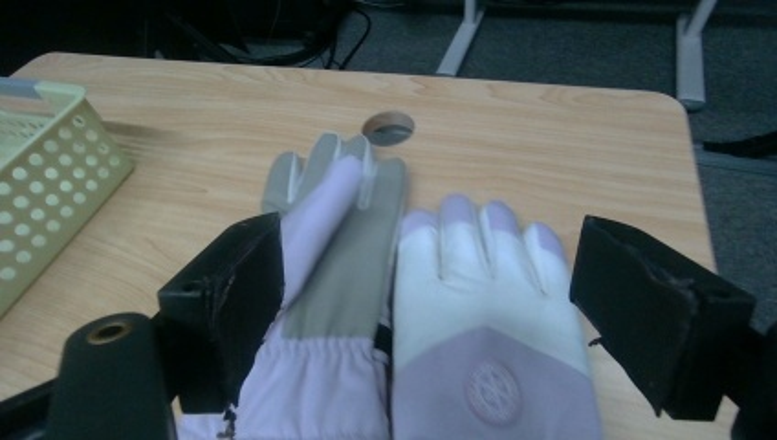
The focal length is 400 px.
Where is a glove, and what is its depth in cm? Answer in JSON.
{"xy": [492, 382], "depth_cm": 19.5}
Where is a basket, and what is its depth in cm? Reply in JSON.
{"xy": [66, 165], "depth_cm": 32.1}
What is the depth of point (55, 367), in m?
0.27
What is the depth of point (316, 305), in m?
0.24
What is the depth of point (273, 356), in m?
0.23
